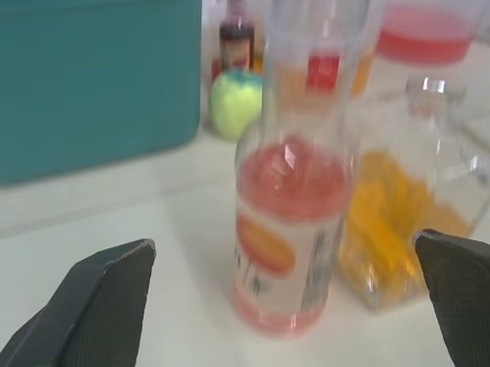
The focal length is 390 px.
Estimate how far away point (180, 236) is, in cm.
31.5
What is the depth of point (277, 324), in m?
0.24
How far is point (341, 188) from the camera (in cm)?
17.4
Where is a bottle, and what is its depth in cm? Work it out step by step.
Position in the image: (295, 159)
Edges: (237, 149), (353, 158)
Span in pixels = √((353 − 237)² + (158 − 149)²) = 116 px
Actual span ≈ 5.5 cm
Depth = focal length × actual span / span in pixels = 390 × 5.5 / 116 = 18.5 cm
